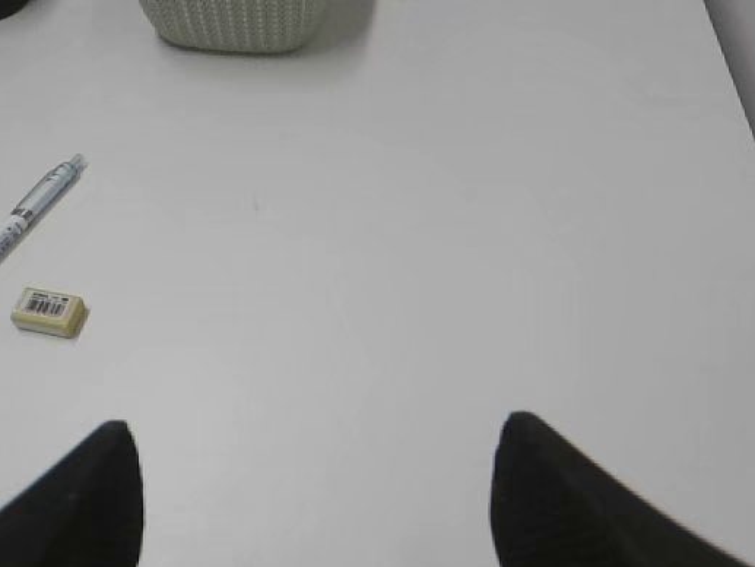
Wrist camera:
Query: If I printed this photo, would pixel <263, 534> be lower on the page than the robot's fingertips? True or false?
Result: true
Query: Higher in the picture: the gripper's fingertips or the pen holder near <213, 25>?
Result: the pen holder near <213, 25>
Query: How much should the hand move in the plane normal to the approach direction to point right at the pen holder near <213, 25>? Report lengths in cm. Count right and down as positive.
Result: -6.5, -5.5
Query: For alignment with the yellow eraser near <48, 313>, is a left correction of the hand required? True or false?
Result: true
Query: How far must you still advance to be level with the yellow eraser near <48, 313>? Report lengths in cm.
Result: 25.5
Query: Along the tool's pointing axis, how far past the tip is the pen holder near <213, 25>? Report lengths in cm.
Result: 43.5
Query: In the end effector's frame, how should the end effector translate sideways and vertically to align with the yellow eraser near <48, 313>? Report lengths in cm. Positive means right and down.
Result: -14.1, 8.0
